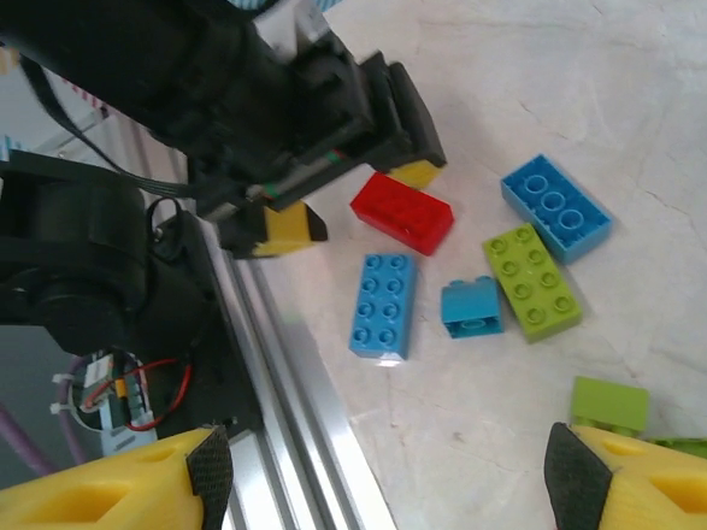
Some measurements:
Input: With x growing to the right, is centre_x minus the lime green lego near (545, 305)'s x less than zero?
Output: yes
Input: Pushing it away from the image centre, which direction does the lime green lego near (545, 305) go: right or left?
Output: right
